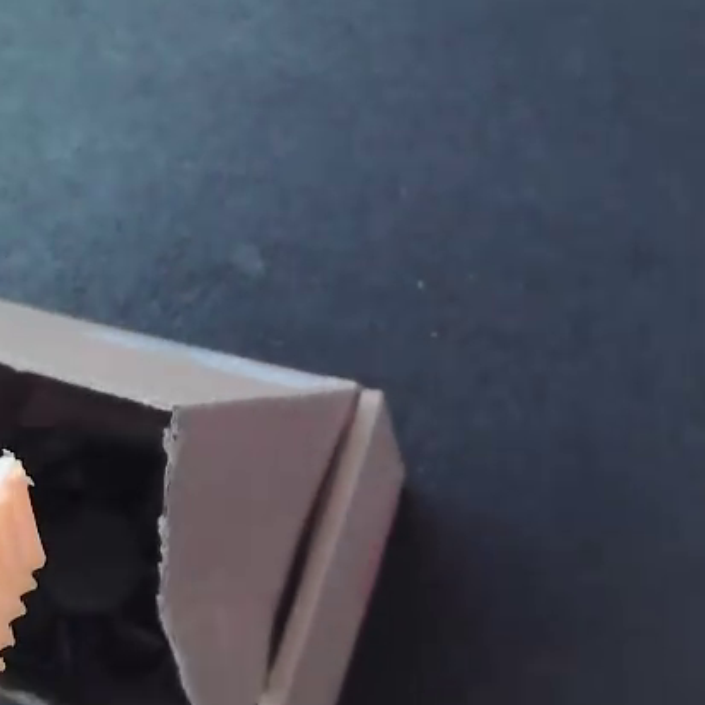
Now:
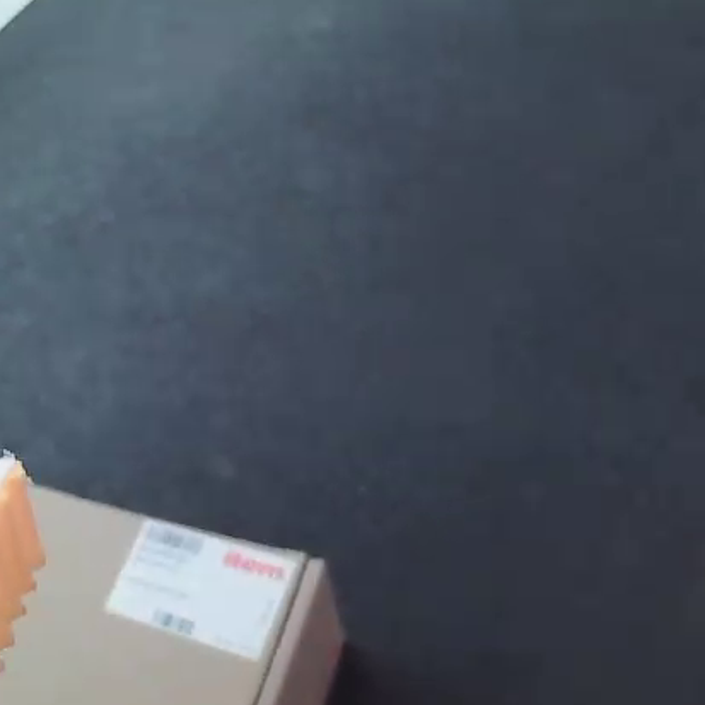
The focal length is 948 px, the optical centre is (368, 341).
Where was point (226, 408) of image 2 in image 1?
[249, 189]
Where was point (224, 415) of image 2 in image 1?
[247, 197]
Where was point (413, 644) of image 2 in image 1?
[480, 479]
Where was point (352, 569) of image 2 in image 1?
[405, 383]
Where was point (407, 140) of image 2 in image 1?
out of view
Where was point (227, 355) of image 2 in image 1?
[250, 127]
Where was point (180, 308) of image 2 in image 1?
[193, 76]
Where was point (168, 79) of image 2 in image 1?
out of view
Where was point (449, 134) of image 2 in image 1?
out of view
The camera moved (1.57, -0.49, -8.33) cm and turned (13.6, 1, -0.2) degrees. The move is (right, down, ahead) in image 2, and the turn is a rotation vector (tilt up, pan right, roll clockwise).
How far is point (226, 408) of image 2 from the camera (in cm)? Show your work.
In image 1: (249, 189)
Lens distortion: small
Corrected for the turn = (249, 189) rotated by (-13.6, -1, 0.2) degrees = (233, 415)
Parallax in x = 233 - 226 = 7 px, too small to triangulate
Depth ~ 52.6 cm
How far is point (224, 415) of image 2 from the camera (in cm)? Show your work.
In image 1: (247, 197)
Lens distortion: small
Corrected for the turn = (247, 197) rotated by (-13.6, -1, 0.2) degrees = (231, 423)
Parallax in y = 423 - 415 = 8 px, too small to triangulate
Depth ~ 52.3 cm
